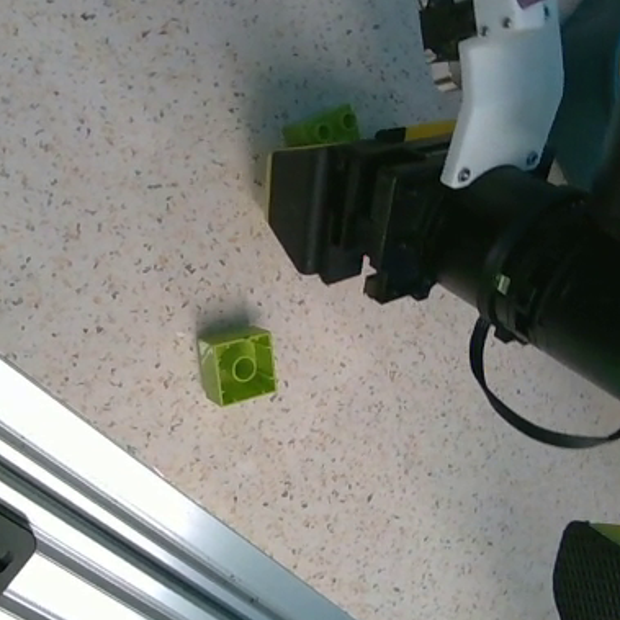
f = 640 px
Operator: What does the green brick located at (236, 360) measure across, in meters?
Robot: About 0.036 m.
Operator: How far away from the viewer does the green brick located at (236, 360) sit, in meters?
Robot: About 0.310 m.
